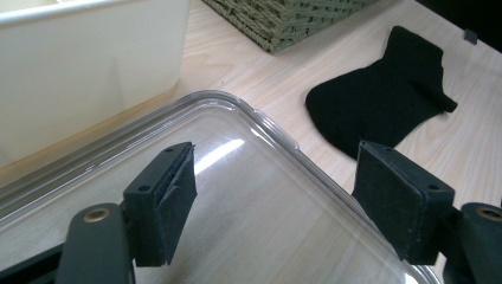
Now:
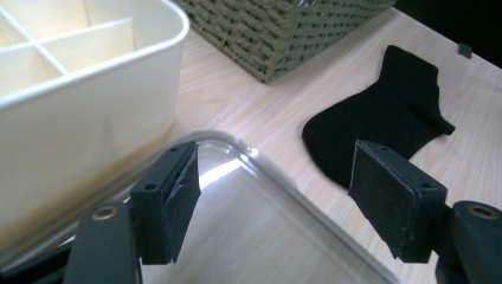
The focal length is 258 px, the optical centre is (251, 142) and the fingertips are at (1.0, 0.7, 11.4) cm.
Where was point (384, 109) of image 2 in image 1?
[387, 84]
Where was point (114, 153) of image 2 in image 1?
[119, 101]
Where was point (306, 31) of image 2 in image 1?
[312, 1]
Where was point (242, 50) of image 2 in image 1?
[248, 18]
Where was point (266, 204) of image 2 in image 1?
[269, 162]
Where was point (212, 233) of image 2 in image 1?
[214, 185]
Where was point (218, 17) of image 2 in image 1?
out of view
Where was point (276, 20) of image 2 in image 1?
out of view
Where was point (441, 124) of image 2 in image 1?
[443, 102]
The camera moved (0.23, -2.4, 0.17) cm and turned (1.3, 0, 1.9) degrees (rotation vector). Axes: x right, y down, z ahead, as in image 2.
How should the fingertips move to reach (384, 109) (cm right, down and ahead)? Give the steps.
In image 1: (387, 84)
Lens distortion: small
Corrected for the turn = (387, 84) rotated by (-1.3, 0, -1.9) degrees = (384, 86)
Disparity in y = 86 - 109 = -23 px
Pixels from centre = 86 - 142 = -56 px
Depth = (focal length * move down - pixels from centre * move ahead) / disparity = (258 * (-2.4) - (-56) * 0.17) / (-23) = (-619.2 - (-9.52)) / (-23) = -609.68 / (-23) = 26.5 cm
Right of the camera = (x - centre x) * depth / focal length = (384 - 251) * 26.5 / 258 = 13.7 cm
Down from the camera = (y - centre y) * depth / focal length = (109 - 142) * 26.5 / 258 = -3.4 cm
From the fingertips = (right, down, depth) - fingertips = (13.7, -3.4, 26.5) - (1.0, 0.7, 11.4) = (12.7, -4.1, 15.1) cm
Between the fingers? no
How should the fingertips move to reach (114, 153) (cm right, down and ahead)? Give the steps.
In image 1: (119, 101)
Lens distortion: small
Corrected for the turn = (119, 101) rotated by (-1.3, 0, -1.9) degrees = (118, 111)
Disparity in y = 111 - 153 = -42 px
Pixels from centre = 111 - 142 = -31 px
Depth = (focal length * move down - pixels from centre * move ahead) / disparity = (258 * (-2.4) - (-31) * 0.17) / (-42) = (-619.2 - (-5.27)) / (-42) = -613.93 / (-42) = 14.6 cm
Right of the camera = (x - centre x) * depth / focal length = (114 - 251) * 14.6 / 258 = -7.8 cm
Down from the camera = (y - centre y) * depth / focal length = (153 - 142) * 14.6 / 258 = 0.6 cm
From the fingertips = (right, down, depth) - fingertips = (-7.8, 0.6, 14.6) - (1.0, 0.7, 11.4) = (-8.8, -0.1, 3.2) cm
Between the fingers? no
